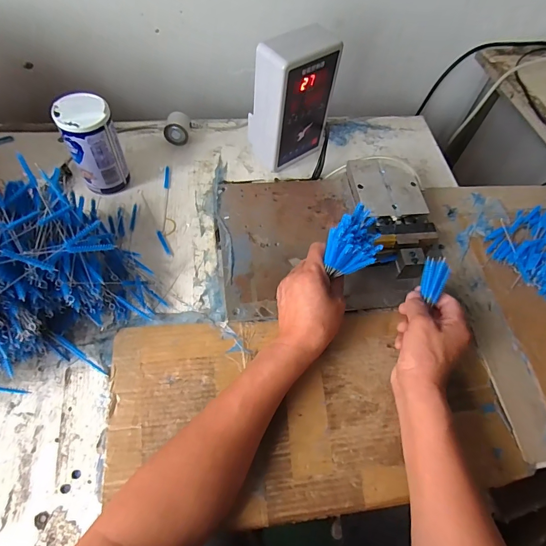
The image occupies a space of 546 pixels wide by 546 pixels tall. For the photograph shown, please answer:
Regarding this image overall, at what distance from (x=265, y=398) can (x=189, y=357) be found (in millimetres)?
116

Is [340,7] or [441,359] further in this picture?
[340,7]

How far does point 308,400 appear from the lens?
425 mm

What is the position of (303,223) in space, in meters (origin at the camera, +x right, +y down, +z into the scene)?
(0.045, -0.073, 0.549)

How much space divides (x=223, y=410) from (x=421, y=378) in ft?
0.666

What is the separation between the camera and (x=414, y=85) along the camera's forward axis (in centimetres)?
84.4

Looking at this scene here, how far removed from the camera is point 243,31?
631 mm

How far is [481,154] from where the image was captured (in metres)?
1.149

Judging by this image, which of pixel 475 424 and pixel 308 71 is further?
pixel 308 71

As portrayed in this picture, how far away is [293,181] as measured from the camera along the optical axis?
588mm

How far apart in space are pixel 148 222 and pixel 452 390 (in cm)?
45.6

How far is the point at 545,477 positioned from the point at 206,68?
2.907ft

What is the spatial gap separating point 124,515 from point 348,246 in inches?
12.40

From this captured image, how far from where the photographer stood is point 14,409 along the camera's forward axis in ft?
1.321

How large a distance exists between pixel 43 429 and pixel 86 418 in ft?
0.141

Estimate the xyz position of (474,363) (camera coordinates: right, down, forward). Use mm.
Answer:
(250, 112, 456)

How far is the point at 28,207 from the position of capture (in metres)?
0.409

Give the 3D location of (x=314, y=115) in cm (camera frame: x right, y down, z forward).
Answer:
(6.4, -23.9, 56.9)

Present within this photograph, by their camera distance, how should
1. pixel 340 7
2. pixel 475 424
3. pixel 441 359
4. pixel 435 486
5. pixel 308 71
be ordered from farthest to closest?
pixel 340 7, pixel 308 71, pixel 475 424, pixel 441 359, pixel 435 486

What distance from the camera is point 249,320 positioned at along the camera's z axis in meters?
0.467

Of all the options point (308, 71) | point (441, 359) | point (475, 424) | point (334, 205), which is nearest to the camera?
point (441, 359)

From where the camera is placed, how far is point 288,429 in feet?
1.342
